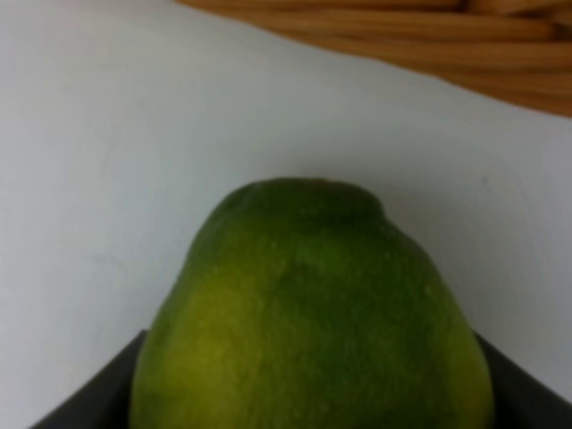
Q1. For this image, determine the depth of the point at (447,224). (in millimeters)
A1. Around 129 millimeters.

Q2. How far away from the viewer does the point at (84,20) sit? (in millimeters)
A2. About 127 millimeters from the camera.

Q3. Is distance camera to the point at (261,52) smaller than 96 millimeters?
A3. No

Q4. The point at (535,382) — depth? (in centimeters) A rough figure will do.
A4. Its depth is about 10 centimeters.

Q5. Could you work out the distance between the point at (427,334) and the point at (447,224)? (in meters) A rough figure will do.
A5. That's roughly 0.05 meters.

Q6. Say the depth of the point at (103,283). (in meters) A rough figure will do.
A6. Its depth is about 0.13 meters.

